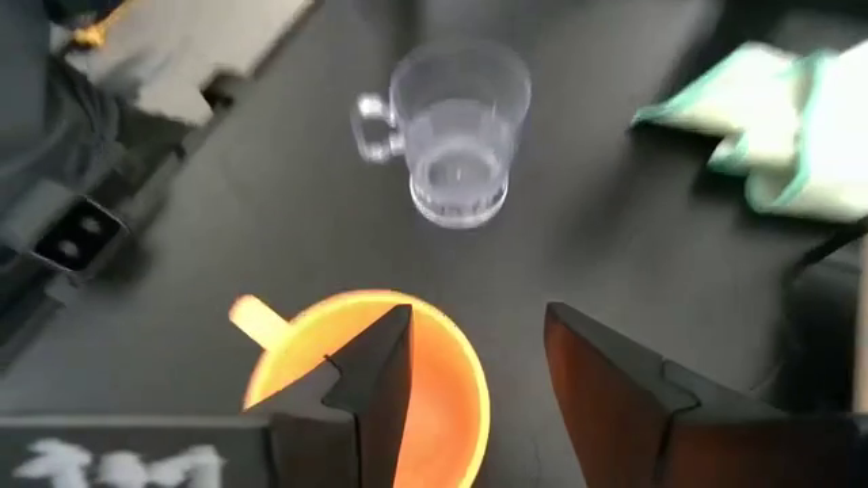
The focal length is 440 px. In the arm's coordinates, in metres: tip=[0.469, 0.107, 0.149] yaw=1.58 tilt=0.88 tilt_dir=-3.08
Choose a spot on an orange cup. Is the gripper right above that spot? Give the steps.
Orange cup: pixel (339, 320)
Where the gripper would land: (476, 414)
Error right in the picture ≈ -0.054 m
Error up in the picture ≈ 0.023 m
Picture right, in the arm's axes = (cos(yaw), sin(yaw)) = (cos(1.58), sin(1.58)) = (-0.009, 1.000)
Picture up, in the arm's axes = (-sin(yaw), cos(yaw)) = (-1.000, -0.009)
Move = error right × picture right + error up × picture up = -0.054 × (-0.009, 1.000) + 0.023 × (-1.000, -0.009) = (-0.023, -0.054) m
New position = tip + move = (0.469, 0.107) + (-0.023, -0.054) = (0.446, 0.053) m
Distance to move = √((-0.023)² + (-0.054)²) = 0.059 m
Lined up (within 0.02 m)? 0.059 ≥ 0.02, so no
